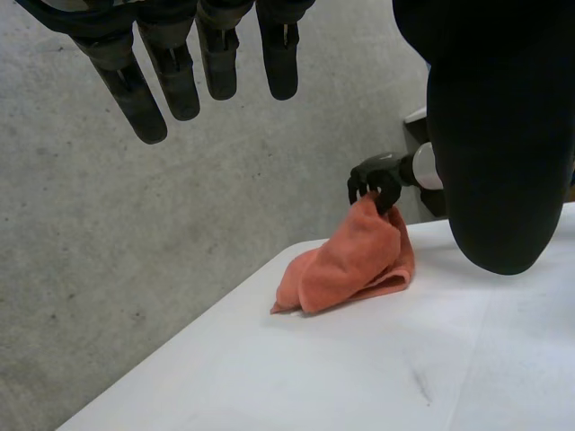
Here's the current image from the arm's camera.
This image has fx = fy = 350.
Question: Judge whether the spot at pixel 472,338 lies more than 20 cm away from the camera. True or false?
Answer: true

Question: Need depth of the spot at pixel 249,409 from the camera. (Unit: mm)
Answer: approximately 396 mm

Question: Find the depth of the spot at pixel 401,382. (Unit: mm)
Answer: approximately 346 mm

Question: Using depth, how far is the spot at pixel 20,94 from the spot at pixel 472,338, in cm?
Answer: approximately 74 cm

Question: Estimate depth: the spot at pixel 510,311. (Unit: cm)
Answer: approximately 38 cm

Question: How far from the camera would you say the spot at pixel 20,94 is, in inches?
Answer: approximately 22 in

